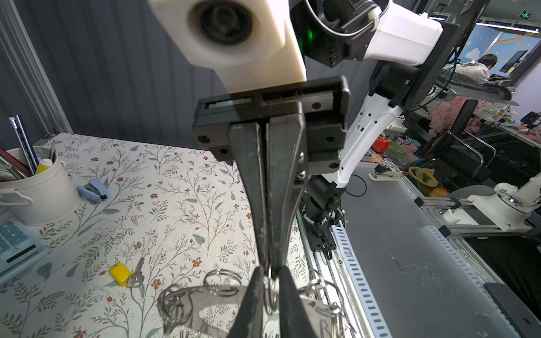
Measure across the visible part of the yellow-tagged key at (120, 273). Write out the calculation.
Real span ≈ 4.0 cm
Opposite edges: (113, 265), (127, 281)
Span in pixels = √((127 - 113)² + (281 - 265)²) = 21 px
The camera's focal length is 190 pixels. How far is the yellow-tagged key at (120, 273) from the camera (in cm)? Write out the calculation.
Depth = focal length · real span / span in pixels = 190 · 4.0 / 21 = 36.2 cm
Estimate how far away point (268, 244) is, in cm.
9.8
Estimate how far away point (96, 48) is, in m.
0.497
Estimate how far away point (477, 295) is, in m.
0.494
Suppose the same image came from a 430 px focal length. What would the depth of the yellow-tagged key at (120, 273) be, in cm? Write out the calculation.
Depth = focal length · real span / span in pixels = 430 · 4.0 / 21 = 81.9 cm
